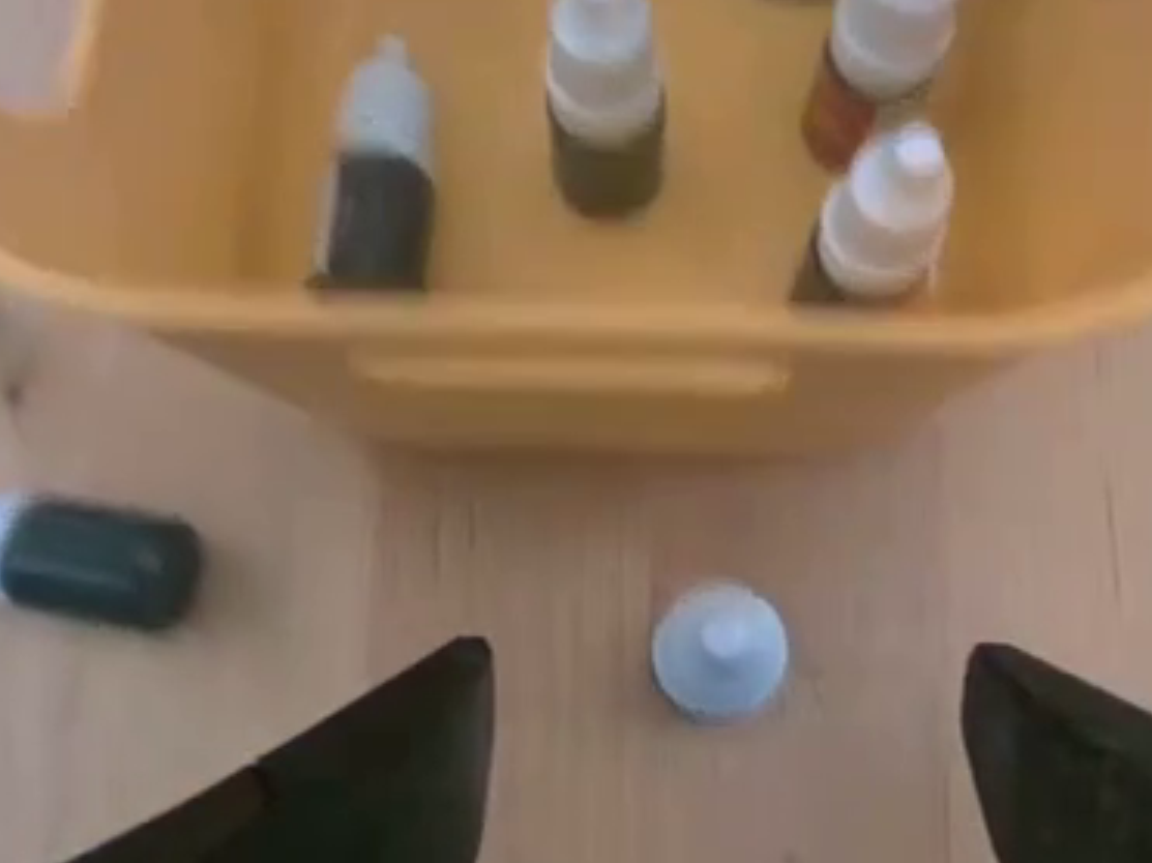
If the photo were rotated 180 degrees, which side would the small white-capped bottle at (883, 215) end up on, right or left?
Left.
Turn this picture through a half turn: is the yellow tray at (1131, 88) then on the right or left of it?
Left.
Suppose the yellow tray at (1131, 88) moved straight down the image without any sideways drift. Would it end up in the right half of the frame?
Yes.
